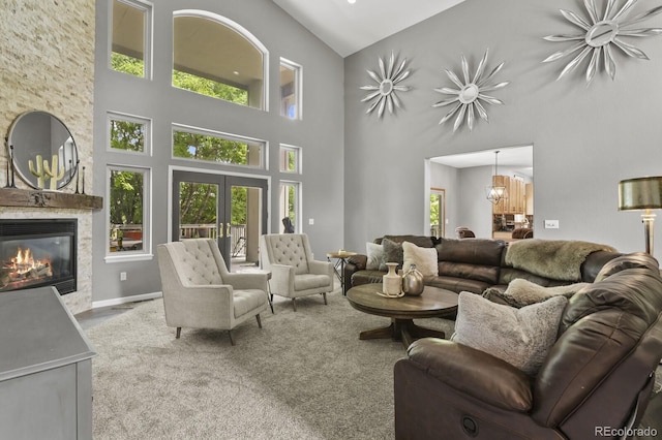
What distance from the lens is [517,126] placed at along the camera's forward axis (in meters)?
5.03

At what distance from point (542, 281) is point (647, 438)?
2468mm

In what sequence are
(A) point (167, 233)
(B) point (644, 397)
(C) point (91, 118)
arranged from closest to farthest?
1. (B) point (644, 397)
2. (C) point (91, 118)
3. (A) point (167, 233)

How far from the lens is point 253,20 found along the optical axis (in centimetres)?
615

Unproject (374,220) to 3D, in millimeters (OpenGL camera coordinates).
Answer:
(921, -11, -7062)

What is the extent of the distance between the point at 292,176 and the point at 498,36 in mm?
4169

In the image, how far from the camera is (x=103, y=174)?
450 cm

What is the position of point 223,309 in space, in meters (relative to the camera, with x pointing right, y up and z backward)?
(-0.96, -0.80, -3.01)

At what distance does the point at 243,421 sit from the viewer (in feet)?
6.29

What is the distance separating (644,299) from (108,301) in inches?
210

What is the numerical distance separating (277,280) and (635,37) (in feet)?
17.5

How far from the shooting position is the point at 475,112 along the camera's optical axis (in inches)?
215

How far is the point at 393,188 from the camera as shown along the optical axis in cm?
673

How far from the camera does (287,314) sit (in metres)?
4.06

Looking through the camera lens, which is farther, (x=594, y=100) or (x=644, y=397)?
(x=594, y=100)

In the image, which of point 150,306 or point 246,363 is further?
point 150,306

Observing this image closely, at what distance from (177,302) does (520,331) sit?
112 inches

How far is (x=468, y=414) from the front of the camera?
1266mm

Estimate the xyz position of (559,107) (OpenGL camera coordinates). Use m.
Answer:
(3.14, 1.55, -4.64)

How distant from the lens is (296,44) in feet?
22.4

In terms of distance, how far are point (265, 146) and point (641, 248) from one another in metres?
5.77

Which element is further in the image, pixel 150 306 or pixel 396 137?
pixel 396 137

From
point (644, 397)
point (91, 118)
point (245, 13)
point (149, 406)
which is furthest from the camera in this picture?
point (245, 13)
